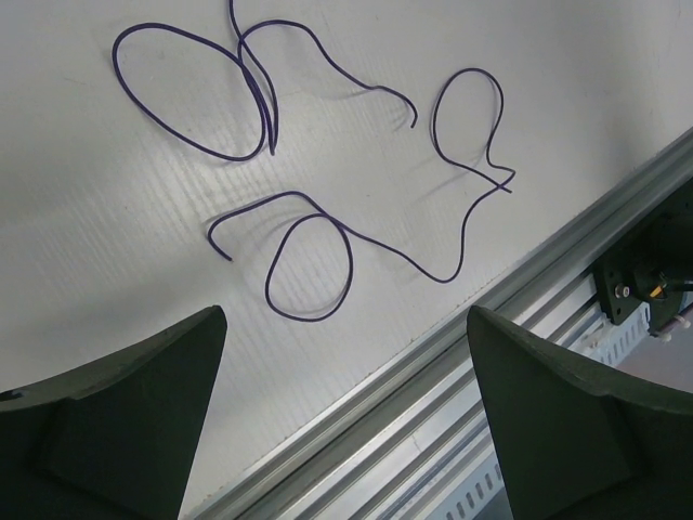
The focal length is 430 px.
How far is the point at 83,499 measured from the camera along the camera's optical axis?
7.3 cm

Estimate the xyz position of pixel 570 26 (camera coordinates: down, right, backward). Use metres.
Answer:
(-0.185, 0.171, -0.324)

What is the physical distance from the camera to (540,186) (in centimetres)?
33.2

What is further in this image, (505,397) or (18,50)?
(18,50)

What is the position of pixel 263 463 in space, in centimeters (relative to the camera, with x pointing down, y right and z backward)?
(11.4, -5.0, -24.6)

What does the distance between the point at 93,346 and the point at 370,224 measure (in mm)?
160

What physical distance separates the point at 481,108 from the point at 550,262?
14.3cm

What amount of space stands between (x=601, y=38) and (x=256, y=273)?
34.0 cm

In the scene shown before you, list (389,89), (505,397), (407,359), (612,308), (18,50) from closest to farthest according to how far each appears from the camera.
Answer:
(505,397) < (18,50) < (389,89) < (407,359) < (612,308)

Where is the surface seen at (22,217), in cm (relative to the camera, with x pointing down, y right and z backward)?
(-2.1, -13.8, -17.7)

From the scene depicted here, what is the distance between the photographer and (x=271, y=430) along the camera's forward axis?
246mm

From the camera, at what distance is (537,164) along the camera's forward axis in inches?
12.87

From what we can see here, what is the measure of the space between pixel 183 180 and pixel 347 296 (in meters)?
0.11

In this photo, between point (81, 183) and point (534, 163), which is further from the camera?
point (534, 163)

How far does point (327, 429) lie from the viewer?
266 millimetres

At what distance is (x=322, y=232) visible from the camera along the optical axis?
0.24m

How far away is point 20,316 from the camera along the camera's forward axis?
181 millimetres

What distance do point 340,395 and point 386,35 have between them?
220mm

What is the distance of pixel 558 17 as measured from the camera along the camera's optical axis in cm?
31.6

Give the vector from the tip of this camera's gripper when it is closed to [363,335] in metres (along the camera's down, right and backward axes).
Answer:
(0.026, 0.010, -0.119)

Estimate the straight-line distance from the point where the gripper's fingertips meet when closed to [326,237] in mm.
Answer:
103

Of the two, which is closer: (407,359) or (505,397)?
(505,397)

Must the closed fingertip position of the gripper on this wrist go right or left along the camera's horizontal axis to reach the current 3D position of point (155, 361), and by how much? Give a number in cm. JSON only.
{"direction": "left", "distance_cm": 4.3}

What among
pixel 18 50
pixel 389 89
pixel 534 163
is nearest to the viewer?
pixel 18 50

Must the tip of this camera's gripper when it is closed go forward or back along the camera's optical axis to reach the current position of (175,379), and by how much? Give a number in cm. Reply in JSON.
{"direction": "back", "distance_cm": 4.1}

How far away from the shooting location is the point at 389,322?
27.7 cm

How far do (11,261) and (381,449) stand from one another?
0.23 metres
